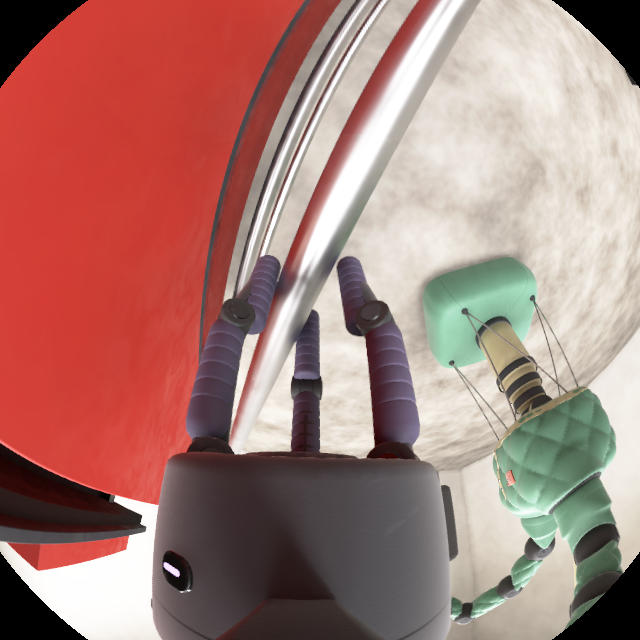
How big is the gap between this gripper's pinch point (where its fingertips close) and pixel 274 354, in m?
0.039

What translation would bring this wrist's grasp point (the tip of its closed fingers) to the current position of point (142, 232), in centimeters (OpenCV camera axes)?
(-9.2, -3.5, -2.9)

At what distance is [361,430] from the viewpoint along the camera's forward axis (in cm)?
182.6

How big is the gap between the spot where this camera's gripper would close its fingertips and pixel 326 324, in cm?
95.8

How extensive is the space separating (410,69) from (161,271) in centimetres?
18.1

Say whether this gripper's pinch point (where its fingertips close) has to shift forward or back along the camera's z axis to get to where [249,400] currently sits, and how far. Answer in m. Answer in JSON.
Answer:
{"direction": "forward", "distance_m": 0.043}

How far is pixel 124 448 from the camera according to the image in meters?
0.126

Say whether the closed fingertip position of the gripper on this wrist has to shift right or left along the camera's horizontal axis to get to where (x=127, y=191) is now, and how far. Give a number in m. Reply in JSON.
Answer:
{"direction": "left", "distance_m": 0.082}

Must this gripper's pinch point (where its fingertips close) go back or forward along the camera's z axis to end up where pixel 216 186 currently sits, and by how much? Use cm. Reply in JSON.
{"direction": "forward", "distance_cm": 4.5}

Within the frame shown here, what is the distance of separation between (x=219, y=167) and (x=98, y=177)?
0.432 ft

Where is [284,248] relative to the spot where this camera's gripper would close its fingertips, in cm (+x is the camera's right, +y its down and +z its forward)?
(-12.6, -25.4, 72.5)

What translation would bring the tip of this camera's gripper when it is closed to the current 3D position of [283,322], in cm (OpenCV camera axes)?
(-1.2, 1.4, -1.1)

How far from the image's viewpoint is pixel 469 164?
589 mm

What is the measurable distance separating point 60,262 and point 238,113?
0.169 m

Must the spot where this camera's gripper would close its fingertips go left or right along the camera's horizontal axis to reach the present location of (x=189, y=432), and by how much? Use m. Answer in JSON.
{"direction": "left", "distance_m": 0.030}

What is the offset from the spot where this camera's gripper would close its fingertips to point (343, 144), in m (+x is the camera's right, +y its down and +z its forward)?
(0.015, -0.050, -0.060)

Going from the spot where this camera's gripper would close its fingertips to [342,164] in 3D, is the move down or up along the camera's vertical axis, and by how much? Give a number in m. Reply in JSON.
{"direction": "up", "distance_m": 0.042}

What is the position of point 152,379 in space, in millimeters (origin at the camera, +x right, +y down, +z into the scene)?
(-152, 54, 174)

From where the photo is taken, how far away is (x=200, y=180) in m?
0.140

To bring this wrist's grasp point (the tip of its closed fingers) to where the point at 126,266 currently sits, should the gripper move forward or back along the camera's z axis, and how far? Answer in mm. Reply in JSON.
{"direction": "back", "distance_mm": 33}
